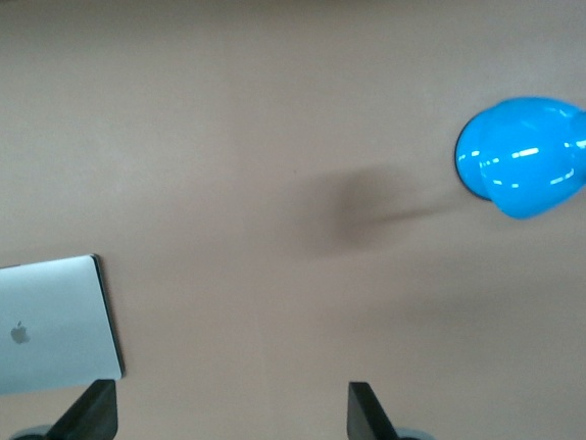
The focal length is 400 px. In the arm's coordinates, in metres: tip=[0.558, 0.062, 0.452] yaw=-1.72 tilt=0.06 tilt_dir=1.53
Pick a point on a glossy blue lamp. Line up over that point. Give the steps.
Glossy blue lamp: at (521, 150)
Spot straight below the gripper: (268, 249)
Error right in the picture ≈ 0.240 m
Error up in the picture ≈ 0.119 m
Picture right, in the arm's axes = (cos(yaw), sin(yaw)) = (cos(-1.72), sin(-1.72)) = (-0.149, -0.989)
Picture up, in the arm's axes = (-sin(yaw), cos(yaw)) = (0.989, -0.149)
Move = error right × picture right + error up × picture up = 0.240 × (-0.149, -0.989) + 0.119 × (0.989, -0.149) = (0.082, -0.255) m
Target = tip + move = (0.558, 0.062) + (0.082, -0.255) = (0.640, -0.193) m
Distance to move = √(0.082² + (-0.255)²) = 0.268 m
Lined up to begin with (within 0.02 m)? 0.268 ≥ 0.02, so no
